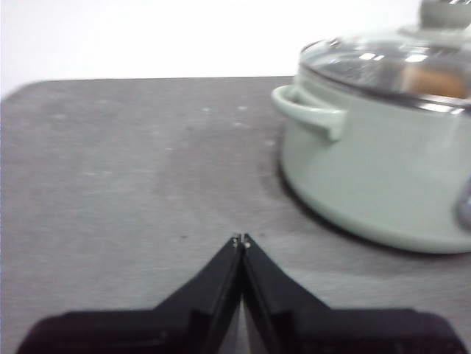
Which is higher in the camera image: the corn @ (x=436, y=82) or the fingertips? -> the corn @ (x=436, y=82)
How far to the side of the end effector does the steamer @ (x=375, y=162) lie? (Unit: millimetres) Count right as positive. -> +100
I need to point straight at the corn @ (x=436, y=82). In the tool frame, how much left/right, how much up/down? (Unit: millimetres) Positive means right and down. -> (+188, -44)
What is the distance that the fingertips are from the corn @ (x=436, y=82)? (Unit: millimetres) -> 292
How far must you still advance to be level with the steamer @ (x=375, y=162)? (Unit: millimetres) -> 121
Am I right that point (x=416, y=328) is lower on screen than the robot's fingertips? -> yes
